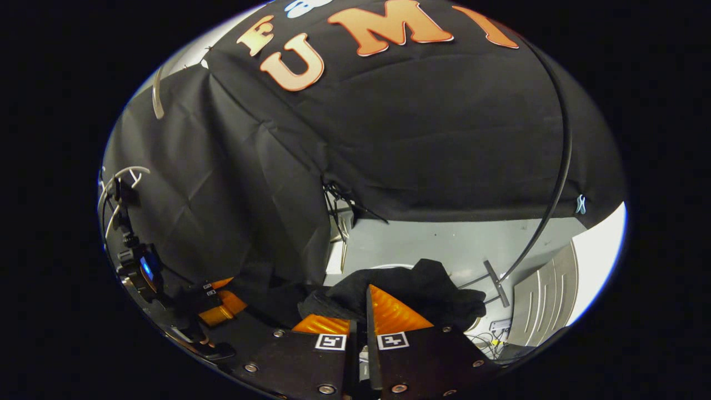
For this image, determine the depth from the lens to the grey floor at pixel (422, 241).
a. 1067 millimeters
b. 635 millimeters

a. 1067 millimeters

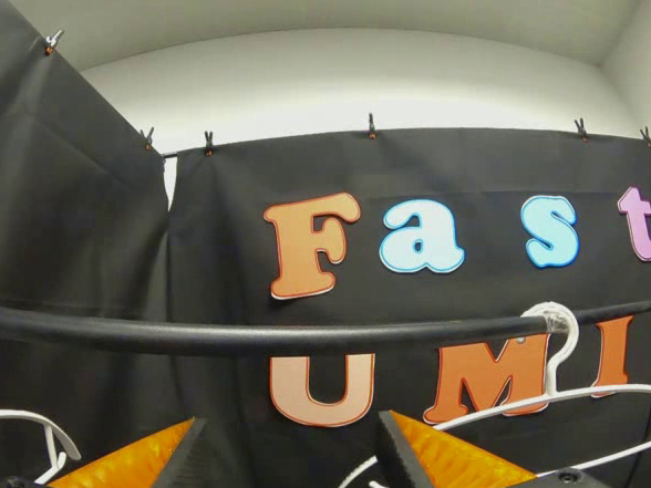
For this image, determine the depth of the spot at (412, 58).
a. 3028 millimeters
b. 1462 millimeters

b. 1462 millimeters

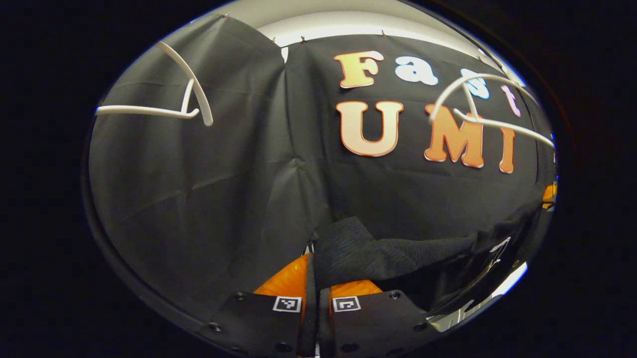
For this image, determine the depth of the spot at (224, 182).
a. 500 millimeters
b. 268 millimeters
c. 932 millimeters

a. 500 millimeters

